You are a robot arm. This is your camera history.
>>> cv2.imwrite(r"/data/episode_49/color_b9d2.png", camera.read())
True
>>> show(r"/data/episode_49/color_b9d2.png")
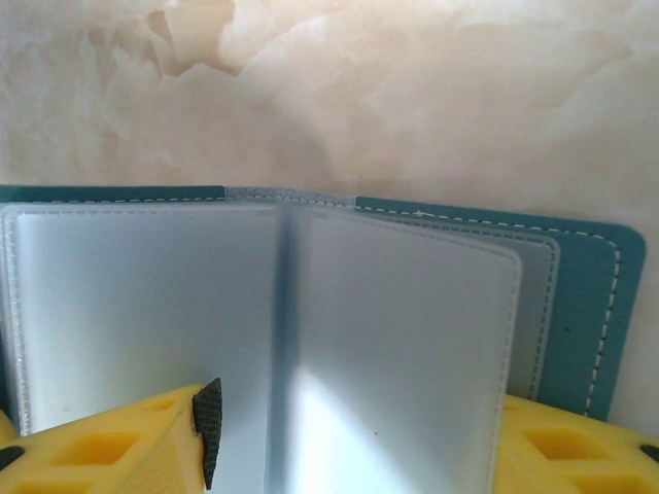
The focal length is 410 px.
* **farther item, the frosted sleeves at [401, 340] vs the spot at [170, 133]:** spot at [170, 133]
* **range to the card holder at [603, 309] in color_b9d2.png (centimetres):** 8
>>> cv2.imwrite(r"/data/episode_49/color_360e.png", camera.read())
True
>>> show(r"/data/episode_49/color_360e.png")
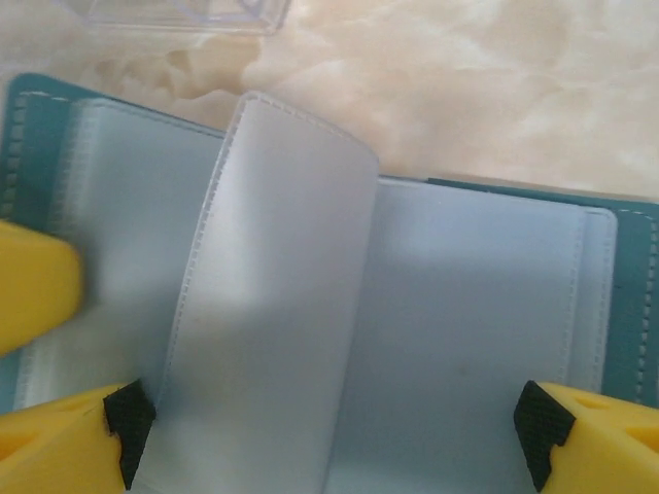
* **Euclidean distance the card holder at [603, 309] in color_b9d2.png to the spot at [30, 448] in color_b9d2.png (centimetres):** 10
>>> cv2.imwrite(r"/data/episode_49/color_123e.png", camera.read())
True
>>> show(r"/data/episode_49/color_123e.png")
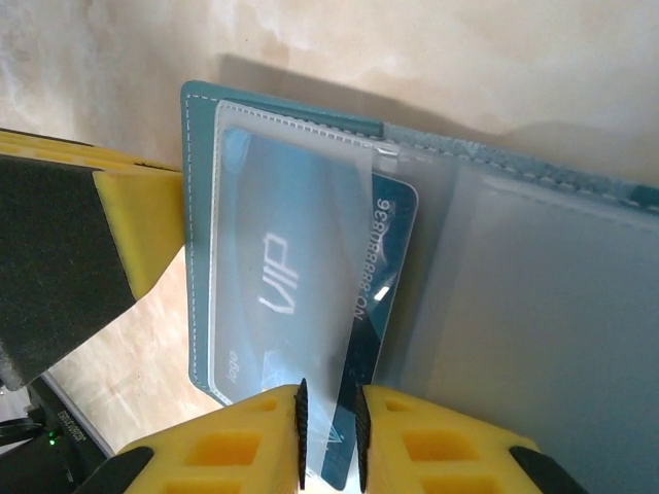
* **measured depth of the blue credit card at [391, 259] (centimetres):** 8
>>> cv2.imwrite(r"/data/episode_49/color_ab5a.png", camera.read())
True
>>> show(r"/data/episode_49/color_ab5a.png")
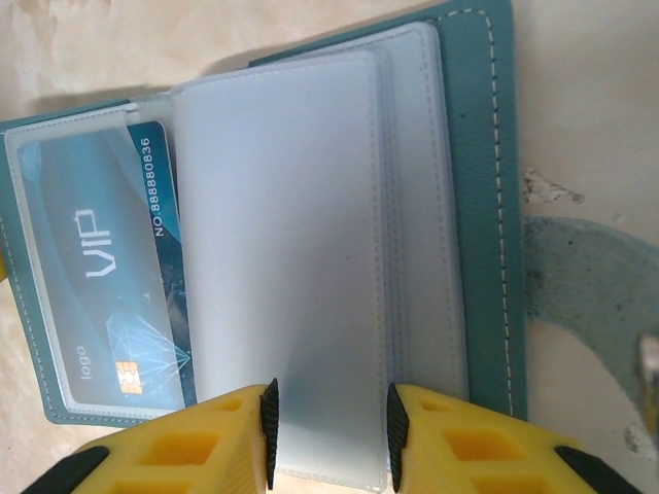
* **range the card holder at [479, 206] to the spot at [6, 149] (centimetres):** 14
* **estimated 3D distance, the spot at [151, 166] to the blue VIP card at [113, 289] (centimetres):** 4
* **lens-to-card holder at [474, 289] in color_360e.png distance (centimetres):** 11
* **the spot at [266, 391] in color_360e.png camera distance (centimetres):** 9
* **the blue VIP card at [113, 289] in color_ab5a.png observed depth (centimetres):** 12
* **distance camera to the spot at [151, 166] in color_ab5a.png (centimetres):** 11
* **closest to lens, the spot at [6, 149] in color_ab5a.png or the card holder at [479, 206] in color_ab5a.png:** card holder at [479, 206] in color_ab5a.png
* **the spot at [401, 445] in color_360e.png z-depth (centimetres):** 11
